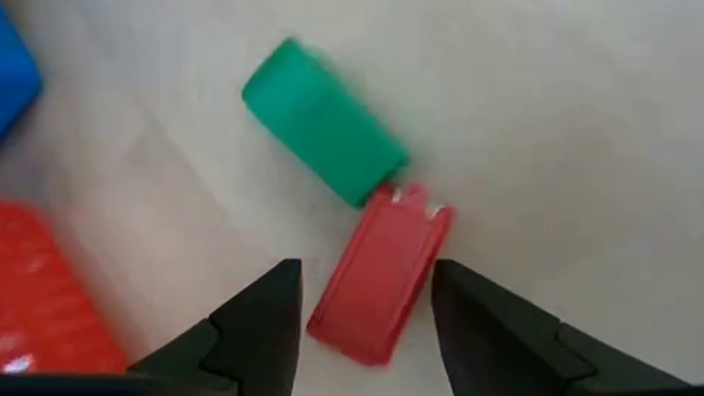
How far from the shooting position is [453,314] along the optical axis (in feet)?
0.30

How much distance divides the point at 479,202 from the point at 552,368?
0.178 ft

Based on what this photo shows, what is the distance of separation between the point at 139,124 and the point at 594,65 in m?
0.12

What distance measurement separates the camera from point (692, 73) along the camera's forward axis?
9.8 centimetres

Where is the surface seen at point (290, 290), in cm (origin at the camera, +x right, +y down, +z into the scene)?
(-1.1, 1.7, 8.7)

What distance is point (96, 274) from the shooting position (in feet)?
0.49

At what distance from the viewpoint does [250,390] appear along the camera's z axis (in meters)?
0.06

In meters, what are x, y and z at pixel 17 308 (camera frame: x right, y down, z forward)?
(-0.087, 0.029, 0.119)

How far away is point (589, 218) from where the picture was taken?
0.10 m

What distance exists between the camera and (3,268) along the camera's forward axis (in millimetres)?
124

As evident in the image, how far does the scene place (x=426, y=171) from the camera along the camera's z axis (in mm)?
116

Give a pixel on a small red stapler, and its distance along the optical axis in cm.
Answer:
(380, 275), 10.3 cm

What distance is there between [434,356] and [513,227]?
0.04m

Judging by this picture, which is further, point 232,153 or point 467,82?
point 232,153

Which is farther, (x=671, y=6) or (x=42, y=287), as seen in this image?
(x=42, y=287)

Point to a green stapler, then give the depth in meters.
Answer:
(323, 124), 0.102 meters

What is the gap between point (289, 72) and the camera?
0.338 feet

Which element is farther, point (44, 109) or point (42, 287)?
point (44, 109)
